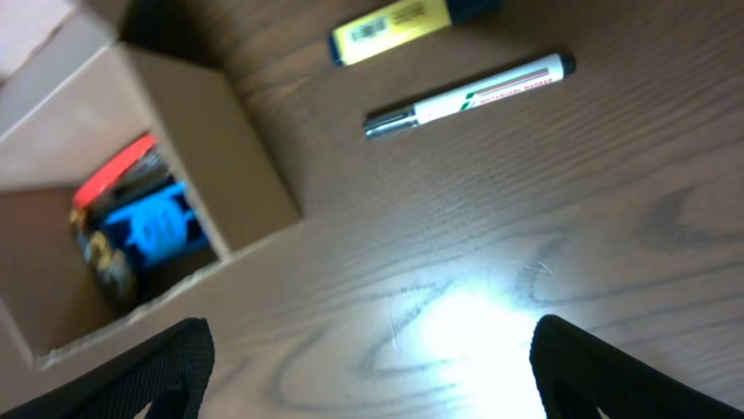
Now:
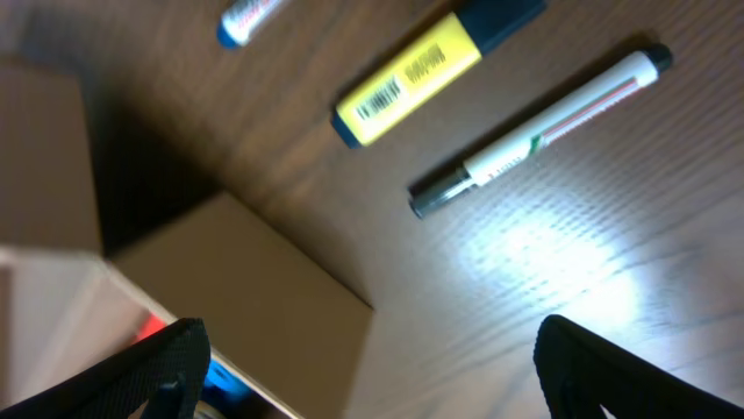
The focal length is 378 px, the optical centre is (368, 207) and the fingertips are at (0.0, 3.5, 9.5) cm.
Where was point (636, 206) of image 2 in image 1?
[531, 183]
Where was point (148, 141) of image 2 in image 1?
[180, 13]
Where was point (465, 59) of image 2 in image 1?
[439, 20]
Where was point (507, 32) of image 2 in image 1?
[472, 8]
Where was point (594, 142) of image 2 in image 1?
[514, 120]
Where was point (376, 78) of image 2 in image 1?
[370, 14]
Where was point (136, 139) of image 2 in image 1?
[171, 8]
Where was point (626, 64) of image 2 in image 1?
[545, 59]
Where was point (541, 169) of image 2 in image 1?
[470, 130]
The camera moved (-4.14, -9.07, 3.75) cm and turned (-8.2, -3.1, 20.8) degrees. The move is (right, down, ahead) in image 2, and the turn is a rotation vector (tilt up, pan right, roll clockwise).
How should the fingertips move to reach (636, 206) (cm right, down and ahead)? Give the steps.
Match in image 1: (531, 183)
Lens distortion: small
With the camera's turn undone = (531, 183) rotated by (8.2, 3.1, -20.8) degrees = (531, 64)
Parallax in y = 64 - 206 = -142 px
Pixels from centre = 64 - 207 = -143 px
Depth = (focal length * move down - pixels from centre * move ahead) / parallax = (378 * (-9.07) - (-143) * 3.75) / (-142) = (-3428.46 - (-536.25)) / (-142) = -2892.21 / (-142) = 20.4 cm
Right of the camera = (x - centre x) * depth / focal length = (636 - 368) * 20.4 / 378 = 14.5 cm
Down from the camera = (y - centre y) * depth / focal length = (206 - 207) * 20.4 / 378 = -0.1 cm
Offset = (right, down, depth) - fingertips = (14.5, -0.1, 20.4) - (0.0, 3.5, 9.5) = (14.5, -3.6, 10.9) cm
If I closed now, would that point be between the fingertips? no
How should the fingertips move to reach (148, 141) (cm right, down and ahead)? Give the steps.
Match in image 1: (180, 13)
Lens distortion: small
With the camera's turn undone = (180, 13) rotated by (8.2, 3.1, -20.8) degrees = (124, 30)
Parallax in y = 30 - 141 = -111 px
Pixels from centre = 30 - 207 = -177 px
Depth = (focal length * move down - pixels from centre * move ahead) / parallax = (378 * (-9.07) - (-177) * 3.75) / (-111) = (-3428.46 - (-663.75)) / (-111) = -2764.71 / (-111) = 24.9 cm
Right of the camera ≈ -14.6 cm
Down from the camera ≈ -4.4 cm
Offset = (right, down, depth) - fingertips = (-14.6, -4.4, 24.9) - (0.0, 3.5, 9.5) = (-14.6, -7.9, 15.4) cm
If I closed now, would that point be between the fingertips? no
